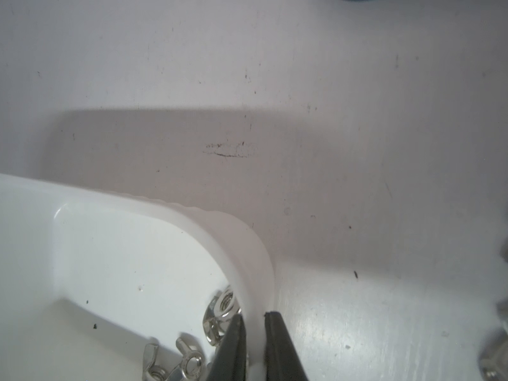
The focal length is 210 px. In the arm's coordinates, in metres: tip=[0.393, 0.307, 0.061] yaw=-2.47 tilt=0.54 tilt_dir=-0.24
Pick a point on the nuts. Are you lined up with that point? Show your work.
Nuts: at (185, 359)
Going straight down, the gripper lands at: (261, 283)
Error right in the image ≈ -0.058 m
Error up in the image ≈ -0.064 m
Image right, in the arm's axes = (cos(yaw), sin(yaw)) = (cos(-2.47), sin(-2.47)) = (-0.783, -0.622)
Image up, in the arm's axes = (-sin(yaw), cos(yaw)) = (0.622, -0.783)
Move = error right × image right + error up × image up = -0.058 × (-0.783, -0.622) + (-0.064) × (0.622, -0.783) = (0.006, 0.086) m
Goal = tip + move = (0.393, 0.307) + (0.006, 0.086) = (0.399, 0.393) m
Distance to move = √(0.006² + 0.086²) = 0.086 m
Lined up (within 0.02 m)? 0.086 ≥ 0.02, so no
